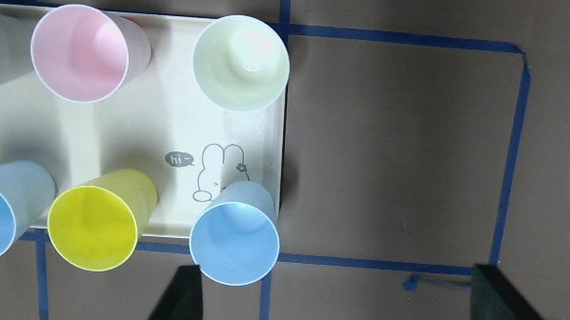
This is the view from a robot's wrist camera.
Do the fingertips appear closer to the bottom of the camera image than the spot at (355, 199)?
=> Yes.
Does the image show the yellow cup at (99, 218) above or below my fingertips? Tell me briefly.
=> In the image, the yellow cup at (99, 218) is above the fingertips.
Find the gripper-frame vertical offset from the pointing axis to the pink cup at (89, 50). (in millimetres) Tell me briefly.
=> A correction of 88mm up.
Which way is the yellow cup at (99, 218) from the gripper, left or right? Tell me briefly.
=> Pretty sure it's left.
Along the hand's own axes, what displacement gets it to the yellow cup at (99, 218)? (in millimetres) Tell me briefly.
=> It's 214mm left, 72mm down and 257mm forward.
